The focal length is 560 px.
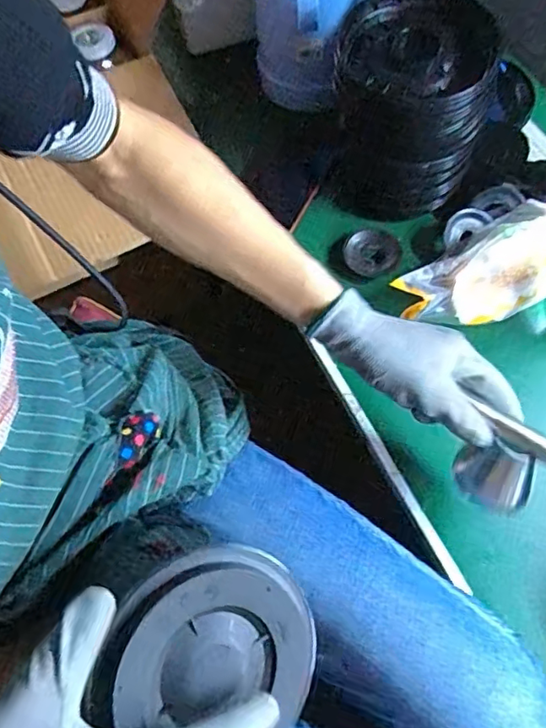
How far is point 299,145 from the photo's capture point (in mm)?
677

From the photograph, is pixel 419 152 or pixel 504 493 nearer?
pixel 504 493

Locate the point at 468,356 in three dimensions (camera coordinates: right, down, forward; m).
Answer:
(0.150, -0.007, 0.432)

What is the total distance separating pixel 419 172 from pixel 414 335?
23.0 cm

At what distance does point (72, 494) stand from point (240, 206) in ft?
0.77

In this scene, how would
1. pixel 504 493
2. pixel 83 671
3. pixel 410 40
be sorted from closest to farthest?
1. pixel 83 671
2. pixel 504 493
3. pixel 410 40

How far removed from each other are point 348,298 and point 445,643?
0.788ft

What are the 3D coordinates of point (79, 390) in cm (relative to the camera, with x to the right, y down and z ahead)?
(-14.0, 1.8, 41.1)

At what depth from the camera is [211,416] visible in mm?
477

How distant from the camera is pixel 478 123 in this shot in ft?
1.74

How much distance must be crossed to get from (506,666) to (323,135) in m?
0.55

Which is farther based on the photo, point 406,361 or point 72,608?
point 406,361

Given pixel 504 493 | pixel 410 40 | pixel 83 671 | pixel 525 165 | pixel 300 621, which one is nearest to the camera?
pixel 83 671

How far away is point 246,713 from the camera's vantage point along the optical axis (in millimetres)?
296

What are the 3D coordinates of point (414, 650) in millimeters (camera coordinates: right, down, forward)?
(93, 187, 381)

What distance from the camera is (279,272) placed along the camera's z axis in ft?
1.34

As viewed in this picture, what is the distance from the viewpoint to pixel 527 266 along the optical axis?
22.00 inches

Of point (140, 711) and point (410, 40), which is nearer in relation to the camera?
point (140, 711)

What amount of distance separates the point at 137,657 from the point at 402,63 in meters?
0.54

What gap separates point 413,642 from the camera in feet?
1.26

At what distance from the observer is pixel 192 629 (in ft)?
1.01

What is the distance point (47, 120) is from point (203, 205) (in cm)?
12.2

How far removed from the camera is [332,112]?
63.6 centimetres
